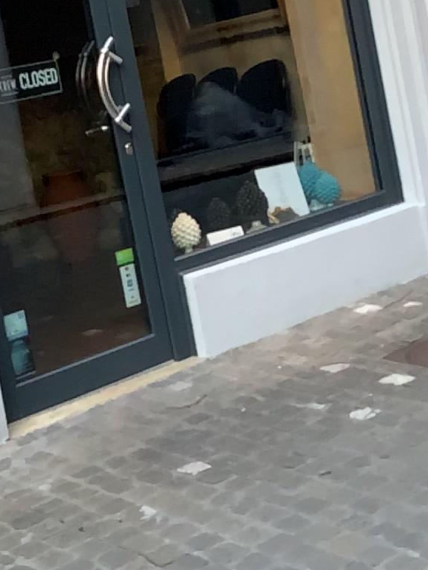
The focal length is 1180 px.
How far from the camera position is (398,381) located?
436 cm

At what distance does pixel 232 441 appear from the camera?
159 inches

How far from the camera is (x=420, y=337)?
4821mm

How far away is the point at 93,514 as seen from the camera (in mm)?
3616

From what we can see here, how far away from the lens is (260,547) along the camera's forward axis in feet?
10.7

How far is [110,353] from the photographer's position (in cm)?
498

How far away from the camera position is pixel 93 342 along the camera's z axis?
501cm
